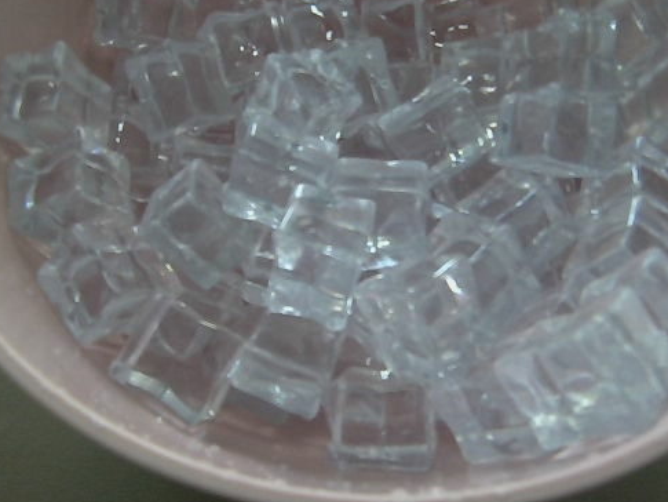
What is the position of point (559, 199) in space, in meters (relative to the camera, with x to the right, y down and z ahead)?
(0.060, -0.014, 0.172)

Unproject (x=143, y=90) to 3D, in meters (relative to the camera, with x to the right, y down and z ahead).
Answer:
(-0.053, -0.045, 0.177)

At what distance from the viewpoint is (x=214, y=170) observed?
6.66 inches

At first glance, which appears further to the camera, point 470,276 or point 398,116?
point 398,116

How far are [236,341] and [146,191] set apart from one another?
0.165 ft

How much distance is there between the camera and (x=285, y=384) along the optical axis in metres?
0.150

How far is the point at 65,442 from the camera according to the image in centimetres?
19.1

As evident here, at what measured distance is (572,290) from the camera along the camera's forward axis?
0.487ft

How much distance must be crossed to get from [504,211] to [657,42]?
5.9 cm

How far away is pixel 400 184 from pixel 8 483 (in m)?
0.142

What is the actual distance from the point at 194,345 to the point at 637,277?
0.323ft

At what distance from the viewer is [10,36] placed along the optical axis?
0.159 m

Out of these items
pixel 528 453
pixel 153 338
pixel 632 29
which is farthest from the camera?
pixel 632 29

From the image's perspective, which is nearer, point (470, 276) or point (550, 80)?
point (470, 276)

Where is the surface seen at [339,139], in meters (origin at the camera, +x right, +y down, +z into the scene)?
(0.001, -0.030, 0.174)

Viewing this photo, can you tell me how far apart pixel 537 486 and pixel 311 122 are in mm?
106

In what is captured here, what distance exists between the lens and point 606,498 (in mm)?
190

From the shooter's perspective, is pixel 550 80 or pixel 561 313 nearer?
pixel 561 313

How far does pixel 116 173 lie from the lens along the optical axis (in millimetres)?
165

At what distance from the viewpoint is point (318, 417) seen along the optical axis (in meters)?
0.153

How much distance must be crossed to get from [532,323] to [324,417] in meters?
0.053

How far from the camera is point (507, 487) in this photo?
99mm

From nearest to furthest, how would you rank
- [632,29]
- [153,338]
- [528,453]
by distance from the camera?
[528,453] → [153,338] → [632,29]
